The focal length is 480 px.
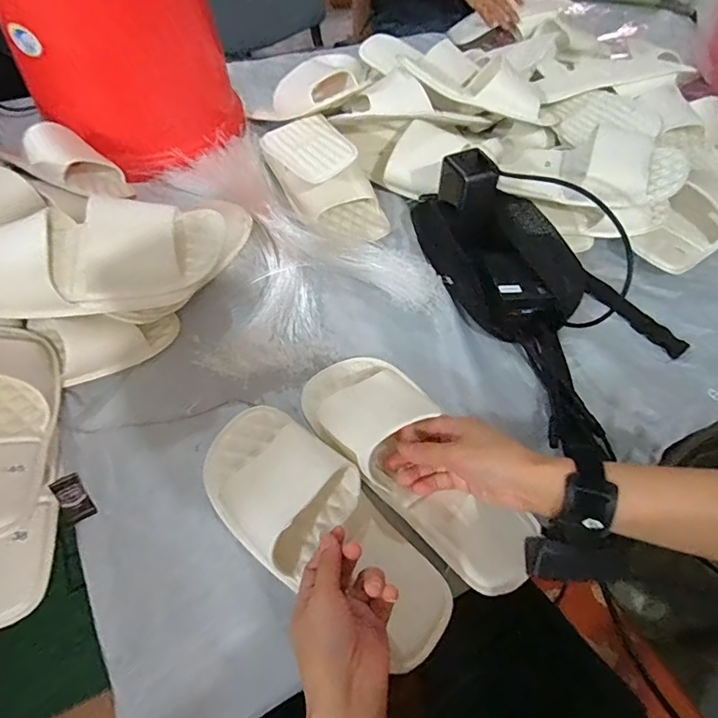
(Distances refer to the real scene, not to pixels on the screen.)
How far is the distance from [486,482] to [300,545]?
6.59 inches

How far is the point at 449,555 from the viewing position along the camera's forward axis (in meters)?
0.41

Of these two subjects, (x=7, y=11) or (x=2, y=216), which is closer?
(x=2, y=216)

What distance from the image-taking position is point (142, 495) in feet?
1.47

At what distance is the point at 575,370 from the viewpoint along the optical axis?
51.9 centimetres

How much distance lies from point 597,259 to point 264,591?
1.873 ft

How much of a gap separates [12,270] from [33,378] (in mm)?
105

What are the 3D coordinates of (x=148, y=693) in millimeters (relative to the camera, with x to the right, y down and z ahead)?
(-151, 243, 367)

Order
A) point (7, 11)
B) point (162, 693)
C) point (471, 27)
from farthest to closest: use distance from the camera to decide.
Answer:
point (471, 27)
point (7, 11)
point (162, 693)

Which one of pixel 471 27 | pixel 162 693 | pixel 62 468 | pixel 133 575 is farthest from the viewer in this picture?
pixel 471 27

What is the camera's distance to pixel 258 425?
0.47 meters

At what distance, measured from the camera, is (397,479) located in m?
0.43

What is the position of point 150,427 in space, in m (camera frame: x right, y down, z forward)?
(-0.201, 0.066, 0.484)

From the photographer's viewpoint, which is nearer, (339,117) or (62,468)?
(62,468)

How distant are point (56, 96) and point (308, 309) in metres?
0.44

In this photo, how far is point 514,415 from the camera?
1.633 feet

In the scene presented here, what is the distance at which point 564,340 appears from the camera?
0.55 meters

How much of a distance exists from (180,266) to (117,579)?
280mm

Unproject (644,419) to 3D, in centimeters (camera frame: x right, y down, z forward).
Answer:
(29.9, 6.4, 48.8)

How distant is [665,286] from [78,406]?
702 mm

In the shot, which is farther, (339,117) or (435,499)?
(339,117)

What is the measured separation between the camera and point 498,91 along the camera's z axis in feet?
2.11

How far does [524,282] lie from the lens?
54.3cm
